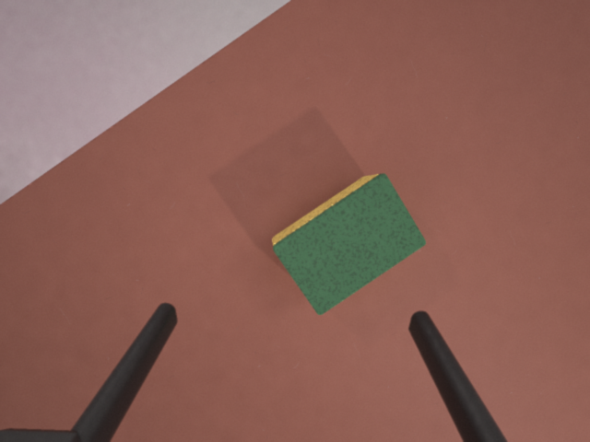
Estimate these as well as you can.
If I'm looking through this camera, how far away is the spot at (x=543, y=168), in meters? ~0.227 m
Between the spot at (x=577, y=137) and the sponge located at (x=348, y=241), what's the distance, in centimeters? ~22.0 cm
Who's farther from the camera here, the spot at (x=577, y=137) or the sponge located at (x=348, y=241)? the spot at (x=577, y=137)
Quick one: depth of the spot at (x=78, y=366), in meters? ~0.210 m
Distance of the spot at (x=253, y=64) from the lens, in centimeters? ~19.8 cm
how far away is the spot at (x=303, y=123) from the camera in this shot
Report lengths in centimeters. ~20.6 cm
